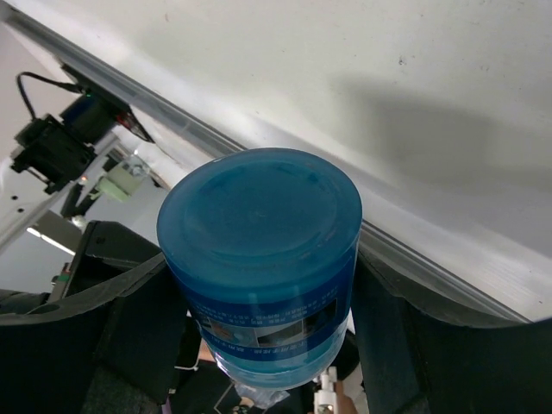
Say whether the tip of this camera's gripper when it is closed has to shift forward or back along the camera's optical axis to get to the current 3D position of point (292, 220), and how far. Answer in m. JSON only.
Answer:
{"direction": "back", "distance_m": 0.045}

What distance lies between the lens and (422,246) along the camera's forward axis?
0.682 feet

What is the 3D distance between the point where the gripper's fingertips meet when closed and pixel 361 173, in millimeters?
70

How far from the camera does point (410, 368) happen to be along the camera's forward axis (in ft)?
0.233

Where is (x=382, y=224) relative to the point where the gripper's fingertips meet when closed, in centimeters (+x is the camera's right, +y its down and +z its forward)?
(7.1, -0.6, 7.3)

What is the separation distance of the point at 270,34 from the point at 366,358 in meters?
0.130

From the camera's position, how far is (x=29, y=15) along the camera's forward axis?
0.435 meters

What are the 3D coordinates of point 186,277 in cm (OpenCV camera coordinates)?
(-2.7, 2.0, 9.5)

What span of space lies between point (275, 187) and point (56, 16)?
0.386m

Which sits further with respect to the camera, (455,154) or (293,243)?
(455,154)

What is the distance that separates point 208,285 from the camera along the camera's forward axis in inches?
3.61

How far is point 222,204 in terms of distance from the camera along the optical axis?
0.110 metres

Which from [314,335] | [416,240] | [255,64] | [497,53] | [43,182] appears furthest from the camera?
[43,182]

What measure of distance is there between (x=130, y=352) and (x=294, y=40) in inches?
4.83

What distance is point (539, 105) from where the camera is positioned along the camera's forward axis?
9.0cm

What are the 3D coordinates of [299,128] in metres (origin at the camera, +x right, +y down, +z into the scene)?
(0.009, -0.043, 0.192)

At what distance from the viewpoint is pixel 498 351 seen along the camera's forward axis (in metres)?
0.047

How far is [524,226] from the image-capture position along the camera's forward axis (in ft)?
0.431

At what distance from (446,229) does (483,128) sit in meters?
0.078

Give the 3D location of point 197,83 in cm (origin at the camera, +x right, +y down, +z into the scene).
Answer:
(-6.2, -8.6, 24.0)

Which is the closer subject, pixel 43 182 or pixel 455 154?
pixel 455 154

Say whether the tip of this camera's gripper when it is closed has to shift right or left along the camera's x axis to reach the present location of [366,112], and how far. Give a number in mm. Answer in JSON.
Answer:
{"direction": "right", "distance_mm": 40}

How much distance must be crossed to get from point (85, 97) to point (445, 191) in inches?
20.56

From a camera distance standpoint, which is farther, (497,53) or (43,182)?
(43,182)

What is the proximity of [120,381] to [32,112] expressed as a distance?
74.2cm

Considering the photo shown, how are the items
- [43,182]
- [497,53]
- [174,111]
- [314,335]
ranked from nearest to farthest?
[497,53], [314,335], [174,111], [43,182]

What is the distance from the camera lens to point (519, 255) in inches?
5.87
